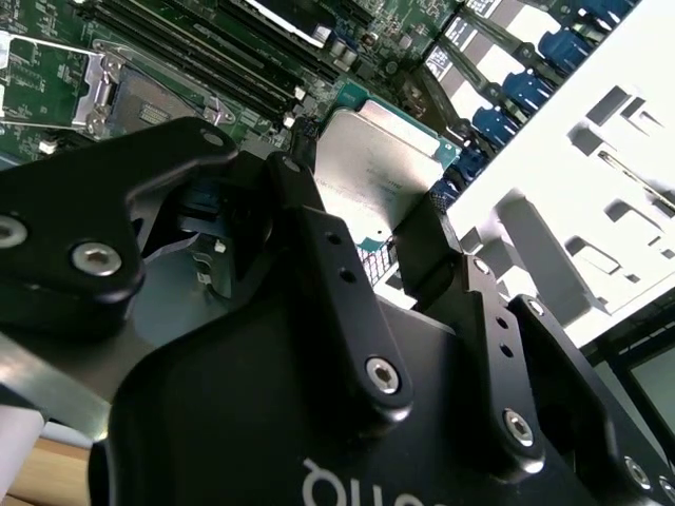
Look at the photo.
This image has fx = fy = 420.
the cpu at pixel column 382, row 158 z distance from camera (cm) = 14
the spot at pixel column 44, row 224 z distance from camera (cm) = 6
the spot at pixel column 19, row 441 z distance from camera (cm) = 40
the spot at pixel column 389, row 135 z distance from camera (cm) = 14
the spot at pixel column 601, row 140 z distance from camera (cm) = 32
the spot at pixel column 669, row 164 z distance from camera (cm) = 35
